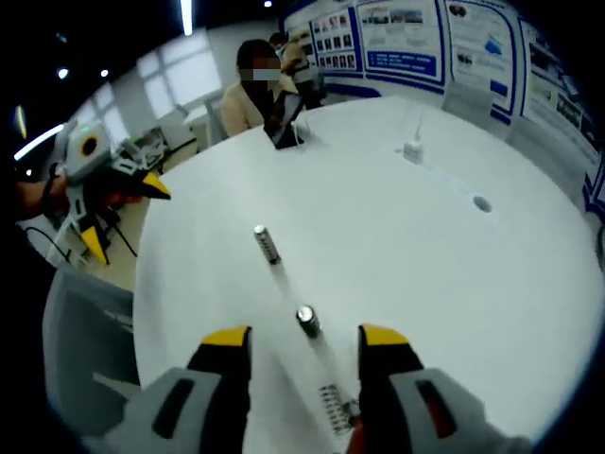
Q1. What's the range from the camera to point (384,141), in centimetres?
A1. 41.1

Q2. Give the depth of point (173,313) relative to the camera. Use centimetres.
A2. 20.8

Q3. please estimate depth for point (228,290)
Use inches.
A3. 8.8

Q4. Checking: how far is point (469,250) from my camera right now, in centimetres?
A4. 19.6

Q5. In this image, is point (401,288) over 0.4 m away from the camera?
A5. no

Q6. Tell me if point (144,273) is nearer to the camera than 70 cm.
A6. yes

